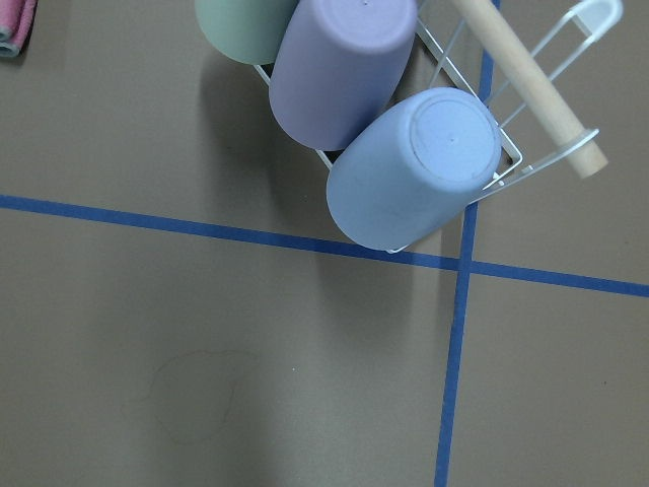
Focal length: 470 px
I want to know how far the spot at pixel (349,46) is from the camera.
roughly 22.3cm
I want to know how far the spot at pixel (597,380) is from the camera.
roughly 37.5cm
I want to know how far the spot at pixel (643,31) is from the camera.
roughly 40.2cm
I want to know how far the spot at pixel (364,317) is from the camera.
roughly 36.8cm
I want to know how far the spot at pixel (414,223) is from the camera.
roughly 24.9cm
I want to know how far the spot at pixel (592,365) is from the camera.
roughly 37.5cm
